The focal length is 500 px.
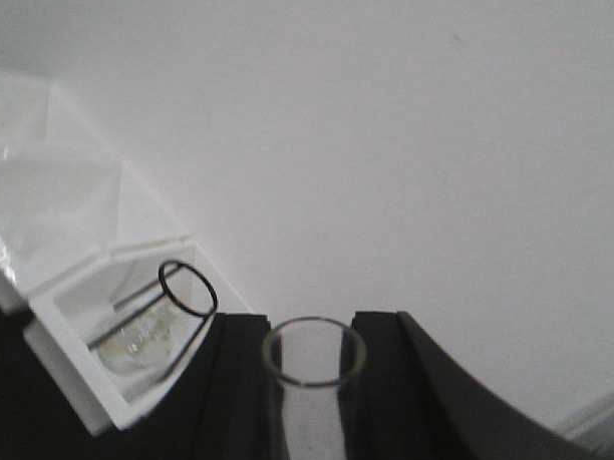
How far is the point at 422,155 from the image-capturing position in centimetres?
58.8

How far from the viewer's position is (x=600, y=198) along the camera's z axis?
550 millimetres

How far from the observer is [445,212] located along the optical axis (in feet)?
1.929

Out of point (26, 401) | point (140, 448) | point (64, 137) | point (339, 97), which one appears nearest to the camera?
point (140, 448)

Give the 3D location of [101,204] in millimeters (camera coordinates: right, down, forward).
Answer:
(-282, -35, 686)

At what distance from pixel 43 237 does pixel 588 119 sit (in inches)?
25.97

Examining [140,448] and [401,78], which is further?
[401,78]

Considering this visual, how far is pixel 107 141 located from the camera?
0.690m

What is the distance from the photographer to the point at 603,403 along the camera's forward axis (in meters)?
0.548

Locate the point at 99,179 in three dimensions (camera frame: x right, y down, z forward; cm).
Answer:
(-28.2, -6.9, 67.9)

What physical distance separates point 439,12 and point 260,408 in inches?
22.76

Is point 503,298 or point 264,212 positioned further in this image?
point 264,212

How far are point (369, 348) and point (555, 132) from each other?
54.1cm

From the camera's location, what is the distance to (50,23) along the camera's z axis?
2.273ft

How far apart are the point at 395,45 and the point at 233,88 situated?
0.209m

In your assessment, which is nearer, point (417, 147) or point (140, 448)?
point (140, 448)

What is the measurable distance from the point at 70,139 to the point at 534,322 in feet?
2.133

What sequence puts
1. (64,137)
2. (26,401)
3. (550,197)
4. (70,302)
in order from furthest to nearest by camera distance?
(64,137) > (550,197) > (70,302) > (26,401)

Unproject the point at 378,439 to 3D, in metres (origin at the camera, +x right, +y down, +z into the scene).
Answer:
(0.011, 0.033, 0.079)

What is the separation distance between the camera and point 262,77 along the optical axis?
0.624 metres

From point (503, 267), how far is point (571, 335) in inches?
4.13

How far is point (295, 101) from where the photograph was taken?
2.026ft

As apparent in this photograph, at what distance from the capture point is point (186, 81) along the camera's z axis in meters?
0.650
